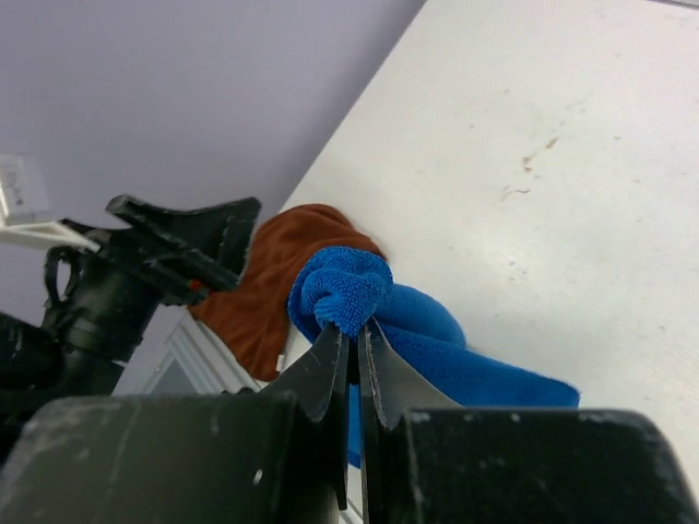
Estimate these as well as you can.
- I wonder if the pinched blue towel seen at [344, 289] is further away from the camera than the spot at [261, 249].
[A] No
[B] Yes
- A
